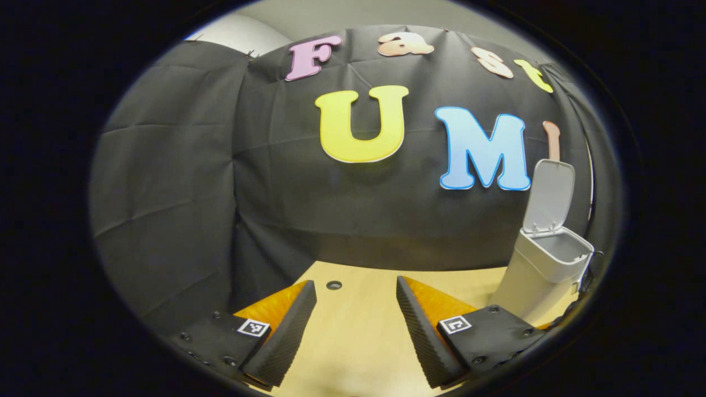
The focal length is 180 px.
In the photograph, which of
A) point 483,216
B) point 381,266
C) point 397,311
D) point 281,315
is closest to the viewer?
point 281,315

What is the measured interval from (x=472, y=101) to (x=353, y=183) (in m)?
0.603

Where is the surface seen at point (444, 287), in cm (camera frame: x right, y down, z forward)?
(32.8, 35.9, 50.6)

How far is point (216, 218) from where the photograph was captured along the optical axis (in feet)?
2.115

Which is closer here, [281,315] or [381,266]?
[281,315]

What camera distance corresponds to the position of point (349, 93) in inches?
22.76

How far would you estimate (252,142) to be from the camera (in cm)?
73.3

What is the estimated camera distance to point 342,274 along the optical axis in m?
0.646

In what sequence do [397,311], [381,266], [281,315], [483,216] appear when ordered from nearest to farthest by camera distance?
[281,315] < [397,311] < [483,216] < [381,266]

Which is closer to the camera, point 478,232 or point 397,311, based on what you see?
point 397,311

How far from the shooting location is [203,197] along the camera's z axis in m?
0.569

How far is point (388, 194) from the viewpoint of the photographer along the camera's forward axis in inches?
23.77

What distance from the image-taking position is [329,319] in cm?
39.9

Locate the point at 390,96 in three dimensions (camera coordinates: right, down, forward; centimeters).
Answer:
(13.3, -41.9, 54.1)

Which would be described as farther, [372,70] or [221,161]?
[221,161]

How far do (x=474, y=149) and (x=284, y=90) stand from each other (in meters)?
0.858

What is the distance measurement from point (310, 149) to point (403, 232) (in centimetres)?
49.5

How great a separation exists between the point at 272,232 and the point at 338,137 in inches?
22.33

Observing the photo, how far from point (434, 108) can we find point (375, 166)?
1.094ft

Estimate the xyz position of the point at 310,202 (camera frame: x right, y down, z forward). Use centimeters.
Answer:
(-16.6, 1.9, 68.7)

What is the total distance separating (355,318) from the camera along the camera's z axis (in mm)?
404

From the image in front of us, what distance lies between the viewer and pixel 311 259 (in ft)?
2.414

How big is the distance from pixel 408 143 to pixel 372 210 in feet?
0.962
